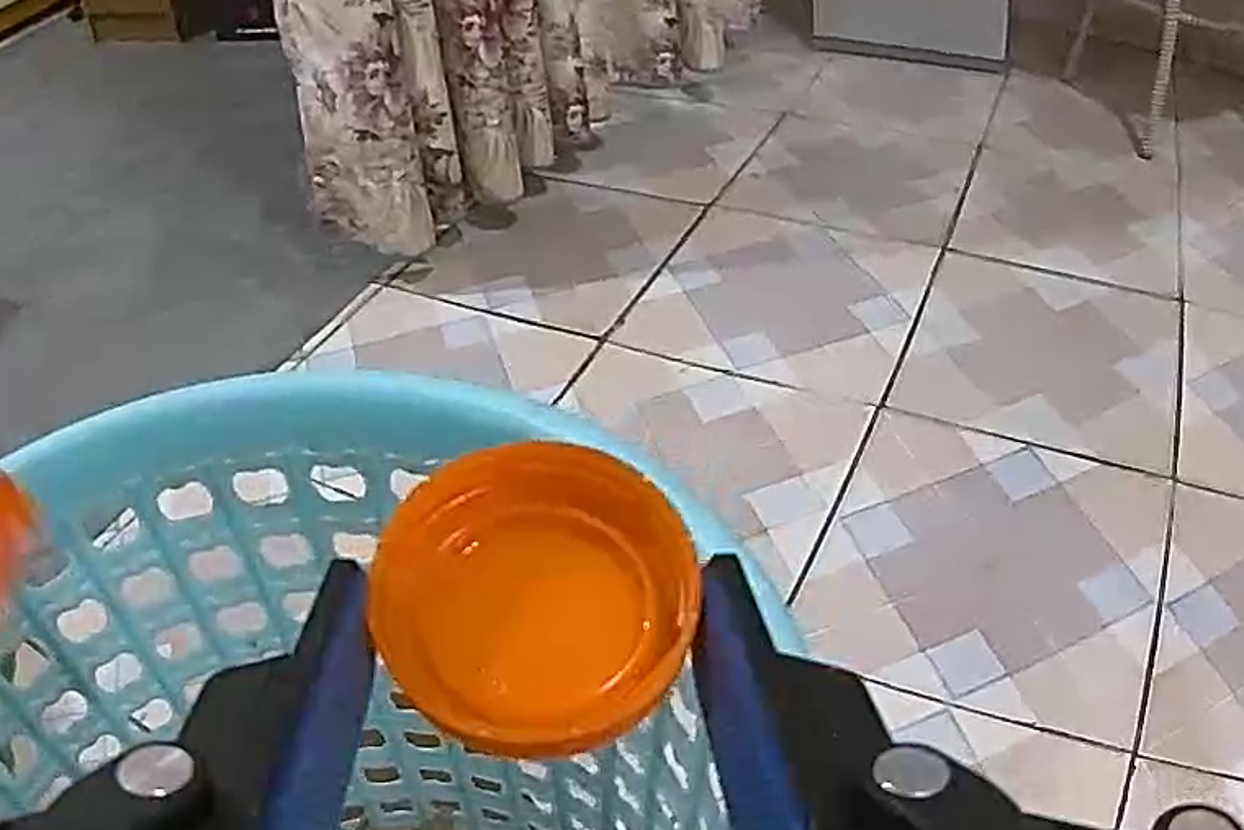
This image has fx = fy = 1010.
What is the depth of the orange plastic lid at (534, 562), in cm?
12.7
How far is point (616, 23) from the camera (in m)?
1.371
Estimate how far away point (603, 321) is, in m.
1.117
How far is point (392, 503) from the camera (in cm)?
27.1
